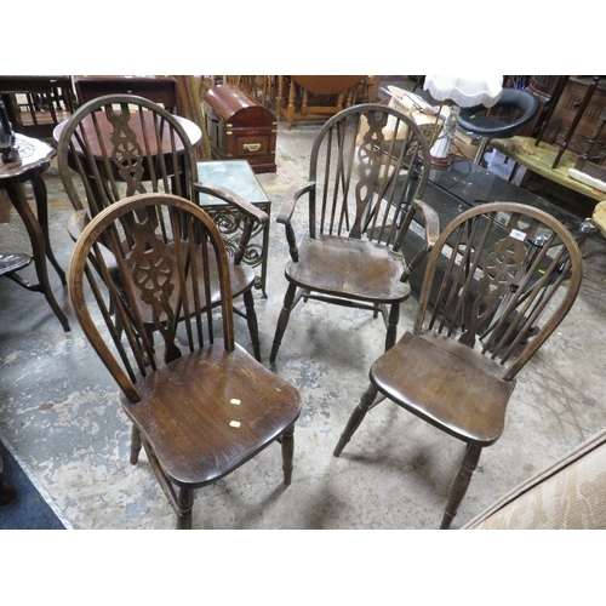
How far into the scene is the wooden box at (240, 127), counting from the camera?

Maybe 272.9 cm.

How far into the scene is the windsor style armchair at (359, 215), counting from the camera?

Maybe 172.3 cm.

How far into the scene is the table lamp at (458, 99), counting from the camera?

Maybe 203.9 cm.

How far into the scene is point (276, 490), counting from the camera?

Maybe 142.7 cm.

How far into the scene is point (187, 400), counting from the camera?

Maybe 120.1 cm.

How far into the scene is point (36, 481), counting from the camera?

Maybe 138.2 cm.

